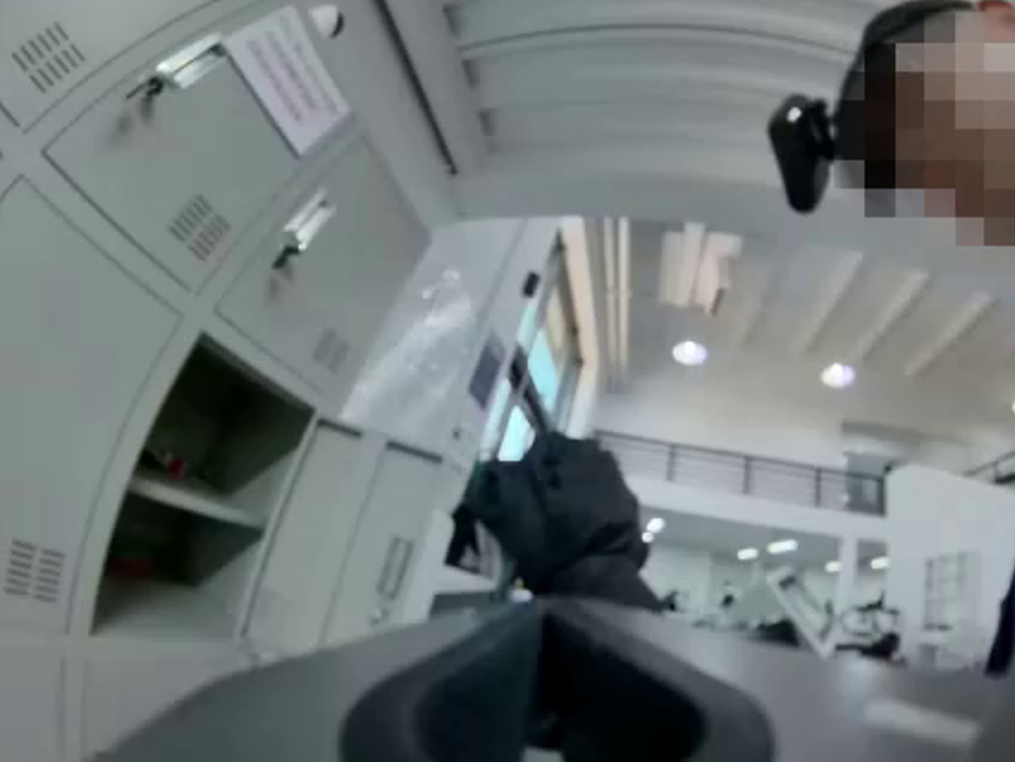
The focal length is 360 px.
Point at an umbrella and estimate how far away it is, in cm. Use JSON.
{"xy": [550, 512], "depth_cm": 20.0}
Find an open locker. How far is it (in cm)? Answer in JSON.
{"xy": [206, 469], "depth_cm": 65.1}
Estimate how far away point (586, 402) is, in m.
5.597
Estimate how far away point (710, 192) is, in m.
1.239
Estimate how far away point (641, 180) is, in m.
1.287
